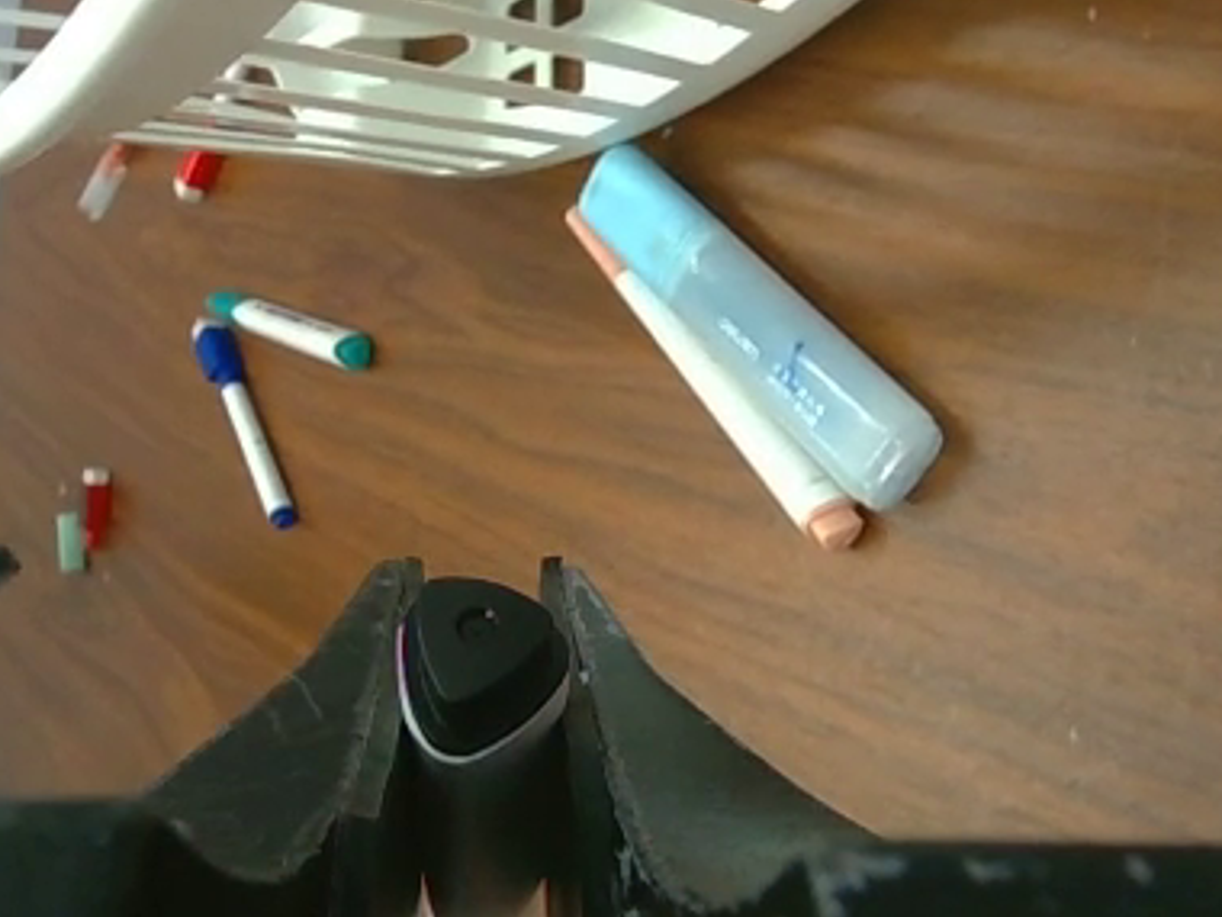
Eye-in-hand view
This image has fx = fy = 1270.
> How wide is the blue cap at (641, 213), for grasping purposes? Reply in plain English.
About 22 mm across.
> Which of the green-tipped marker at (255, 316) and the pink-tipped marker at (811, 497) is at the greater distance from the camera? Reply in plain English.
Looks like the green-tipped marker.
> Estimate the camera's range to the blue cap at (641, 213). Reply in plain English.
I'd say 308 mm.
